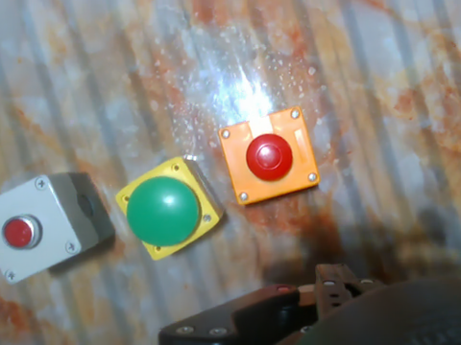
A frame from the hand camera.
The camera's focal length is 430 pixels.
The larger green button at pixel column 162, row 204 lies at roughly 0.364 m from the camera.
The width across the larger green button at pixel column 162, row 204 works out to 0.061 m.
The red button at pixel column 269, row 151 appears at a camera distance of 0.368 m.
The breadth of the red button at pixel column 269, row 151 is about 0.039 m.
